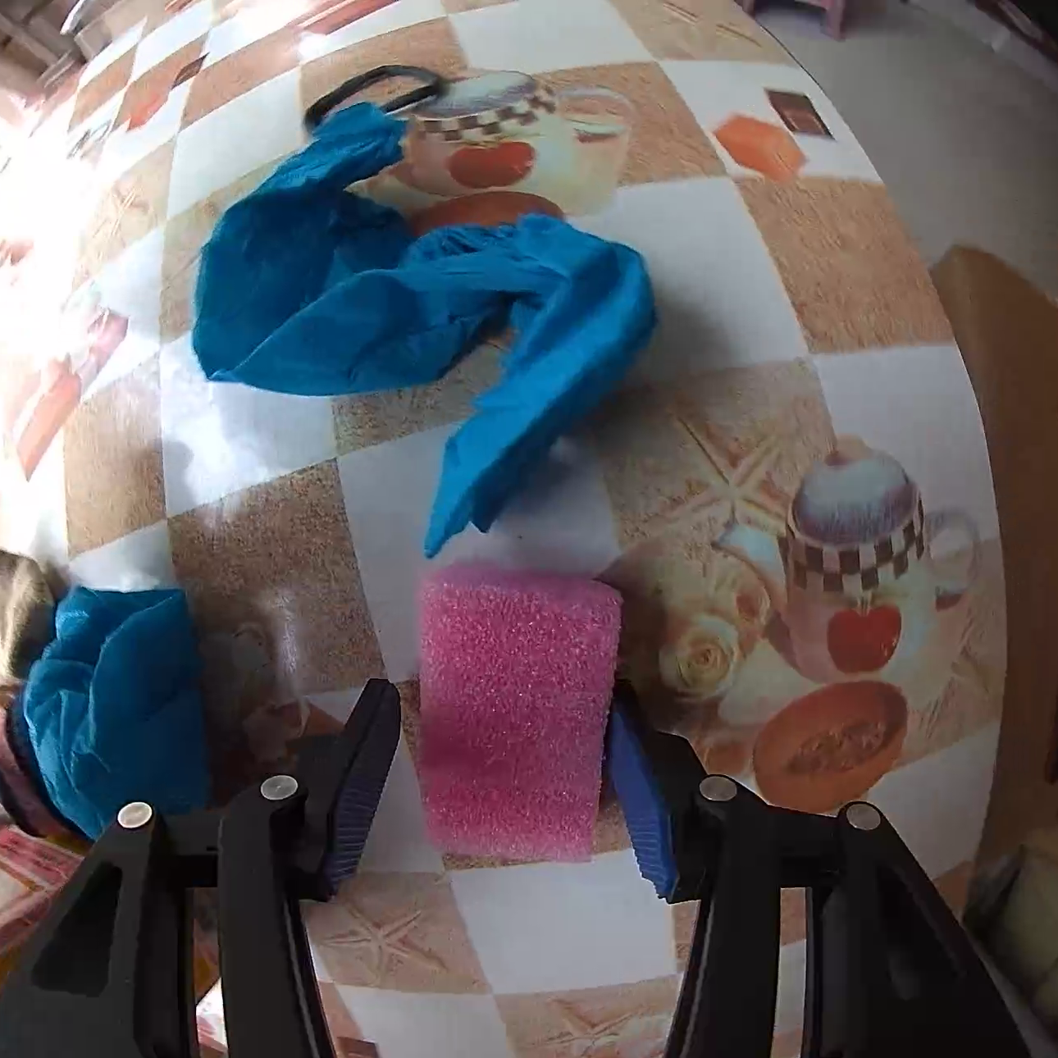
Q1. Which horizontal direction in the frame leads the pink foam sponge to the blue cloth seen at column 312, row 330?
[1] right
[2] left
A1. [2] left

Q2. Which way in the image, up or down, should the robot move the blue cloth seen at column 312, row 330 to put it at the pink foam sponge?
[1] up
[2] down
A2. [2] down

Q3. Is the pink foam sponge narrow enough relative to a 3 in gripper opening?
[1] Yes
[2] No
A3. [1] Yes

